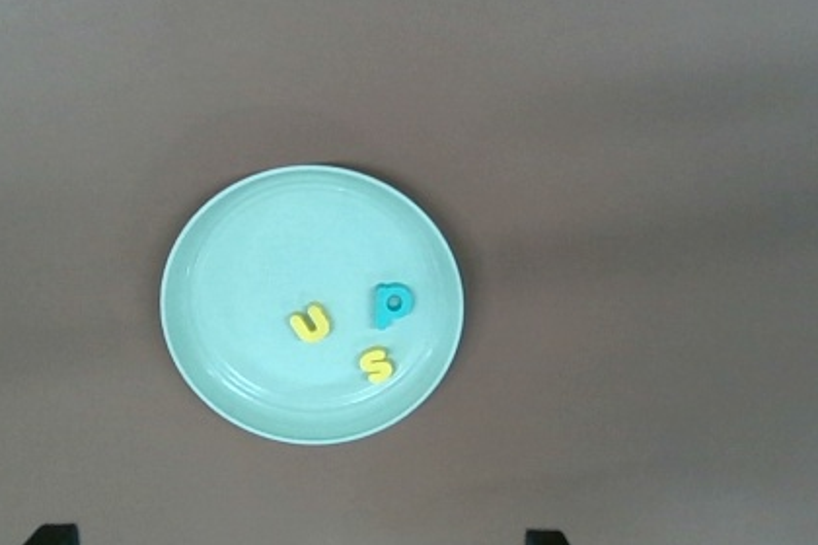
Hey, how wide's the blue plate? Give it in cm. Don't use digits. twenty centimetres
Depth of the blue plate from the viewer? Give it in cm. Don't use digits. fifty-one centimetres
